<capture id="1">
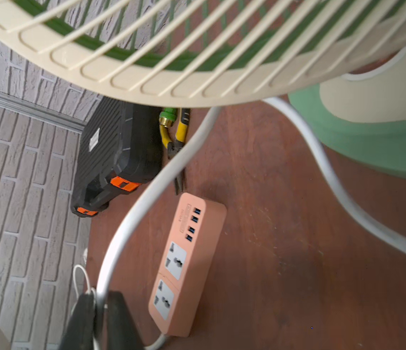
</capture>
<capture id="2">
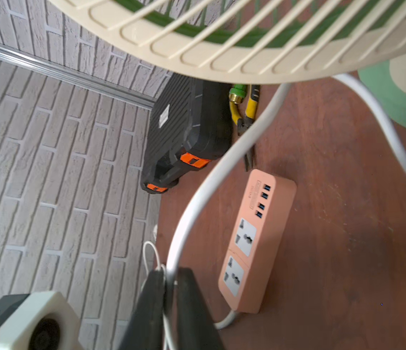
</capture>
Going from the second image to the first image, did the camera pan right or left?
Right
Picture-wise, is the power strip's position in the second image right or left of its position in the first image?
Right
